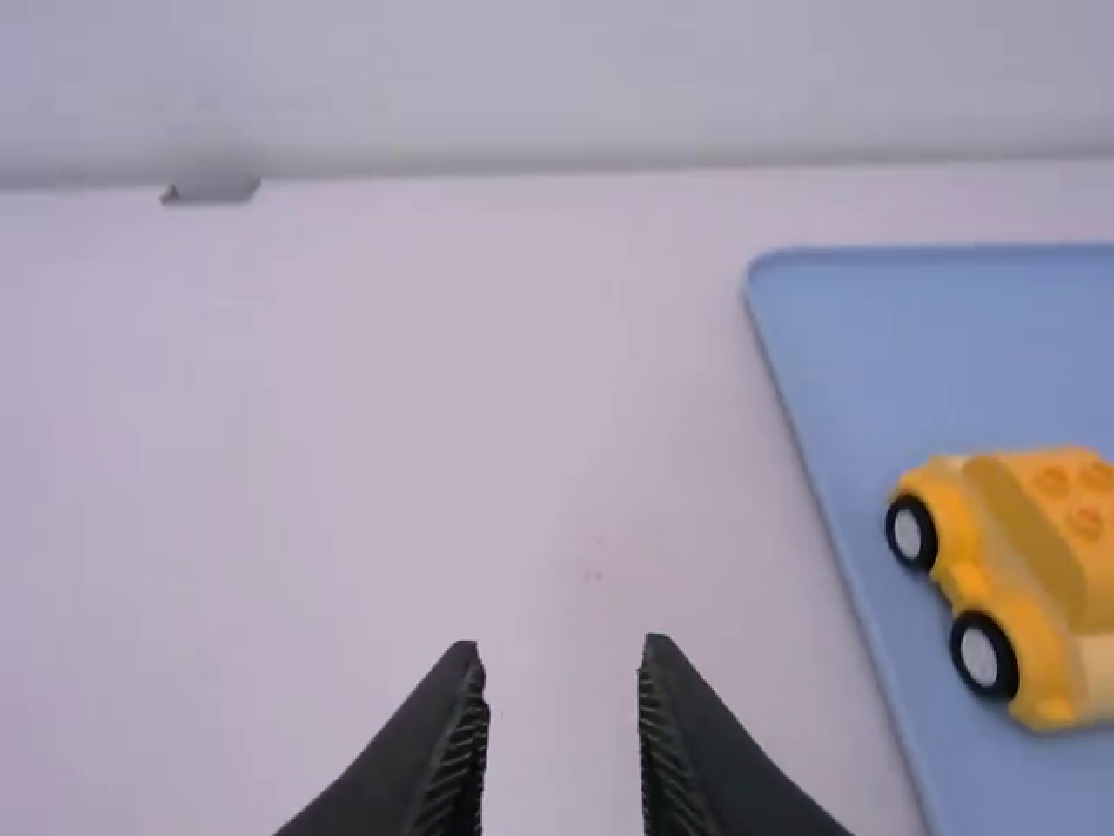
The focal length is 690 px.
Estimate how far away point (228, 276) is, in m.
0.42
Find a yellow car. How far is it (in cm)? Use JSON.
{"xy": [1019, 584], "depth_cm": 21.3}
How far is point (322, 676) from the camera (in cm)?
23.7
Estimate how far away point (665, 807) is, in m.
0.08
